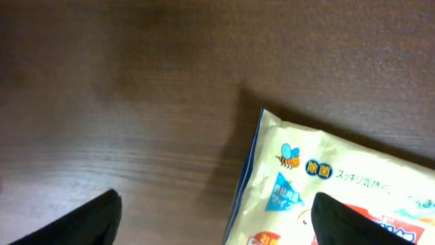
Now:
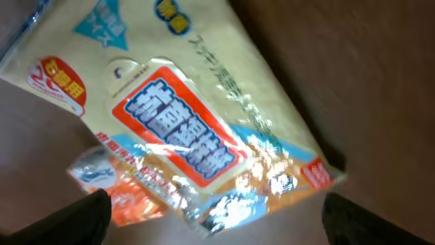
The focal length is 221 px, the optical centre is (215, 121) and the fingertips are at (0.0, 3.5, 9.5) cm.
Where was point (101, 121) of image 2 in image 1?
out of view
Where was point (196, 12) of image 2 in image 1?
[329, 158]
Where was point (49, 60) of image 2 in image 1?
[261, 235]
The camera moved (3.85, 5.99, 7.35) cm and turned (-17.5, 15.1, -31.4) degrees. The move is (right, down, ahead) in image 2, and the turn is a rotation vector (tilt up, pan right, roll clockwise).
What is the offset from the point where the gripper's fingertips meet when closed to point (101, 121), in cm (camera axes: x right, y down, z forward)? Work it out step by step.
Same point in image 1: out of view, so can't triangulate
Estimated depth: about 12.8 cm
Right of the camera = (x - centre x) * depth / focal length = (101 - 215) * 12.8 / 221 = -6.6 cm
Down from the camera = (y - centre y) * depth / focal length = (121 - 121) * 12.8 / 221 = 0.0 cm
Offset = (right, down, depth) - fingertips = (-6.6, 0.0, 12.8) - (0.0, 3.5, 9.5) = (-6.6, -3.5, 3.3) cm
Would the fingertips close on that exact spot? no
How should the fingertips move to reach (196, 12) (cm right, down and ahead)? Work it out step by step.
Same point in image 1: (329, 158)
Lens distortion: small
With the camera's turn undone = (329, 158) rotated by (17.5, -15.1, 31.4) degrees = (248, 126)
Parallax in y = 126 - 12 = 114 px
Pixels from centre = 126 - 121 = 5 px
Depth = (focal length * move down - pixels from centre * move ahead) / parallax = (221 * 5.99 - 5 * 7.35) / 114 = (1323.79 - 36.75) / 114 = 1287.04 / 114 = 11.3 cm
Right of the camera = (x - centre x) * depth / focal length = (196 - 215) * 11.3 / 221 = -1.0 cm
Down from the camera = (y - centre y) * depth / focal length = (12 - 121) * 11.3 / 221 = -5.6 cm
Offset = (right, down, depth) - fingertips = (-1.0, -5.6, 11.3) - (0.0, 3.5, 9.5) = (-1.0, -9.1, 1.8) cm
Would the fingertips close on that exact spot? no
